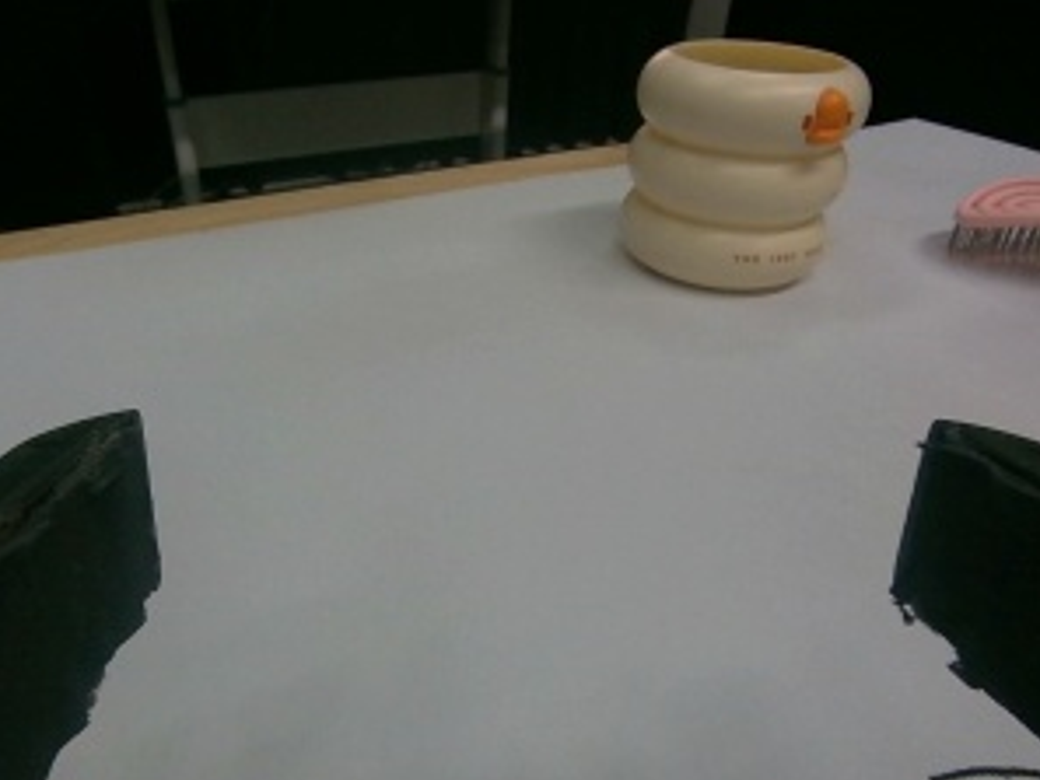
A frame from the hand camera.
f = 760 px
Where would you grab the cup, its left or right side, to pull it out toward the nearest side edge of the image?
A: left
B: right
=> B
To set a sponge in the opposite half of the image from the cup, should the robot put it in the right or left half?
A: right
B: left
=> B
